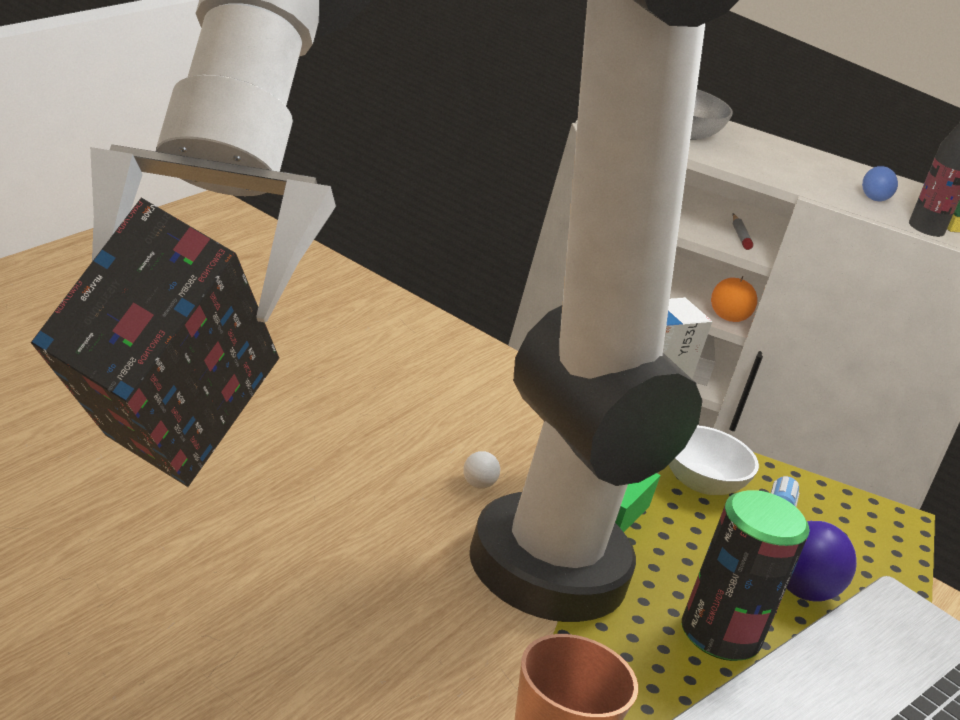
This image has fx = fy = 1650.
Q: Camera-to-bowl near 714,463 range? Roughly is fine.
A: approximately 5 ft
Q: is the ball near 481,469 closer than 6 ft to the camera
A: yes
Q: How far is the spot at pixel 105,597 from me, looking through this camera? Roughly is fine.
A: approximately 4 ft
Q: depth check: the spot at pixel 910,203 beyond the can near 744,575?
A: yes
Q: What is the depth value of the spot at pixel 883,718? Roughly is fine.
A: approximately 4 ft
Q: How far from the camera would you say the spot at pixel 678,77 is? Roughly is fine.
A: approximately 3 ft
